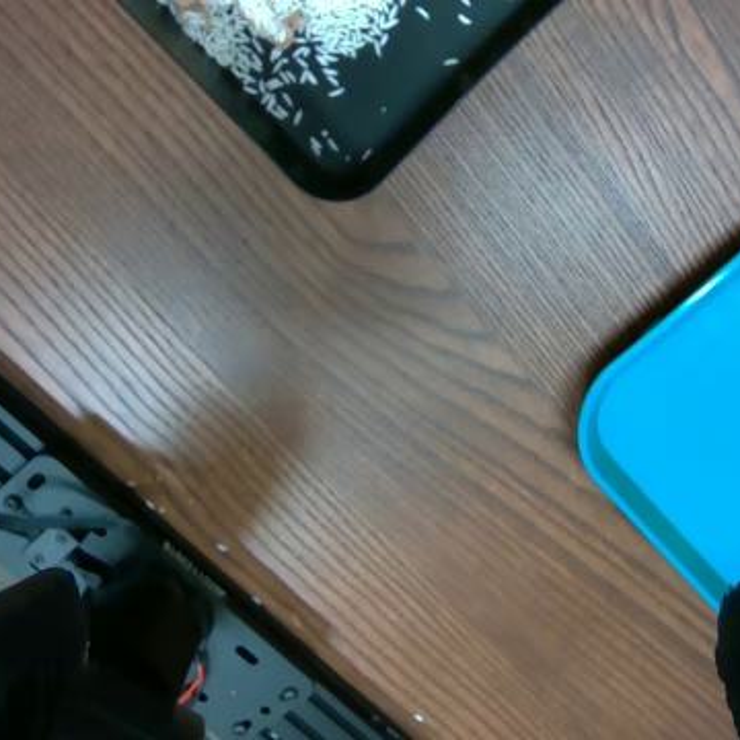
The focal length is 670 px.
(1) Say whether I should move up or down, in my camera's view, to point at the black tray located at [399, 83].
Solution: up
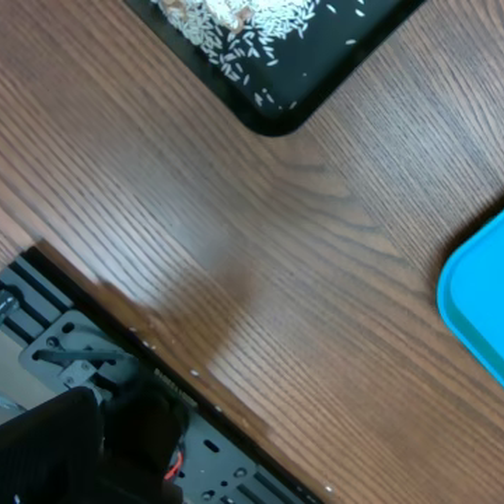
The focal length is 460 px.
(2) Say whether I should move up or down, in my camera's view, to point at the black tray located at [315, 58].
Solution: up
